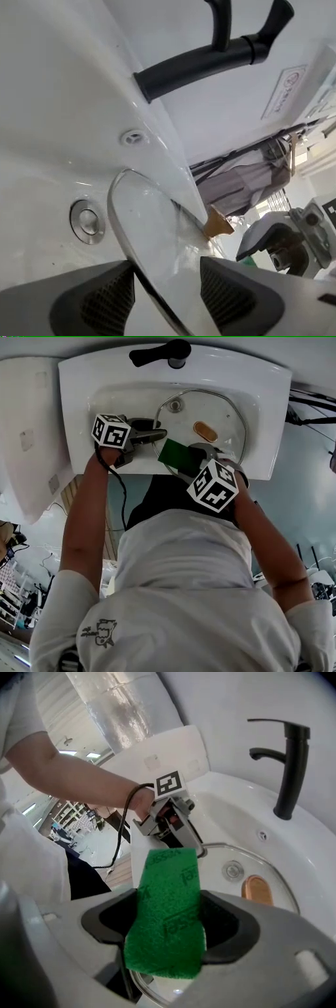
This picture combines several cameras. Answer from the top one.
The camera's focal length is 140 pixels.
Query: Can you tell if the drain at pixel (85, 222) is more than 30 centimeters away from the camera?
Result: No
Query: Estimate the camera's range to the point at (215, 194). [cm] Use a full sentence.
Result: The z-distance from the camera to the point at (215, 194) is 82.8 centimeters.
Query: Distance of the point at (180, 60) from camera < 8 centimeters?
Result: No
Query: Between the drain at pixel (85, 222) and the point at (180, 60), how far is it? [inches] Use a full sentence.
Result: The real-world distance between the point at (180, 60) and the drain at pixel (85, 222) is approximately 9.3 inches.
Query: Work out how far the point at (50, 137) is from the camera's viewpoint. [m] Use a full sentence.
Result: The distance from the camera to the point at (50, 137) is 0.108 meters.
